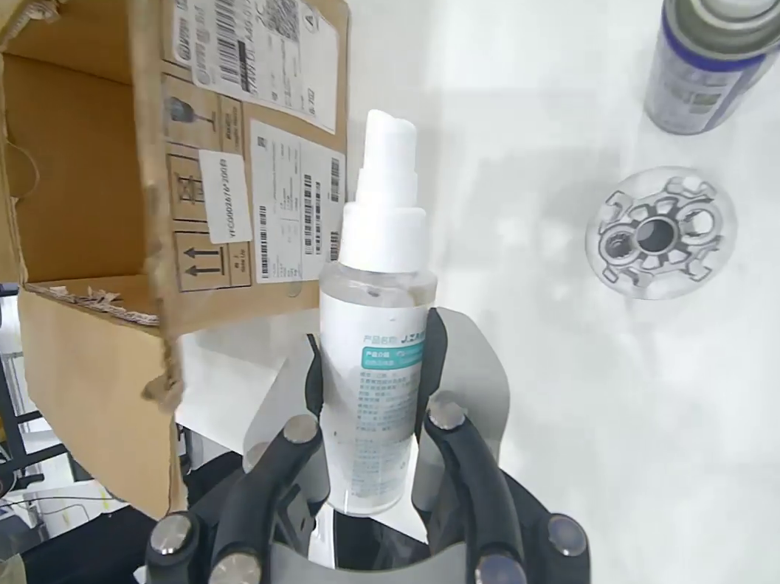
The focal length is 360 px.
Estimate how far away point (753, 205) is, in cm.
17.5
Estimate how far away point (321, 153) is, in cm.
27.5
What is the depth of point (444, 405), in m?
0.086
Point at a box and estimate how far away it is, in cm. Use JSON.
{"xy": [154, 192], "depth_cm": 17.5}
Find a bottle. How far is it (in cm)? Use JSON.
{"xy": [377, 296], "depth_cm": 10.1}
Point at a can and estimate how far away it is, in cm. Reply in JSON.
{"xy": [708, 60], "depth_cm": 10.9}
